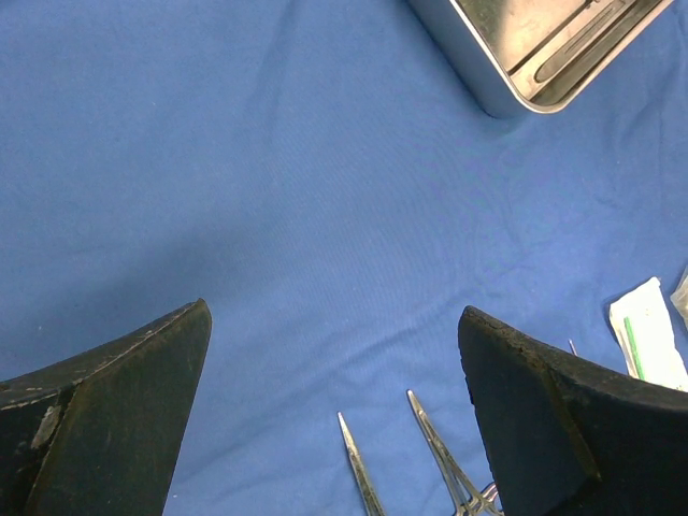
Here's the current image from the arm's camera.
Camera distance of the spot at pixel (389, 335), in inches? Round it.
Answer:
Roughly 12 in.
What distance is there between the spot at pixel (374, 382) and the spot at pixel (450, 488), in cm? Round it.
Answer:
Roughly 11 cm.
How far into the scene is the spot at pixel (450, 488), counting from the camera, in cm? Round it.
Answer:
Roughly 32 cm.
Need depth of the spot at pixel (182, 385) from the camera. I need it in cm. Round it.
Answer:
Roughly 12 cm.
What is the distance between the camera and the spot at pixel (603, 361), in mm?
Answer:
Roughly 355 mm.
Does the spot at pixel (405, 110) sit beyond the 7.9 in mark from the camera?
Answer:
Yep.
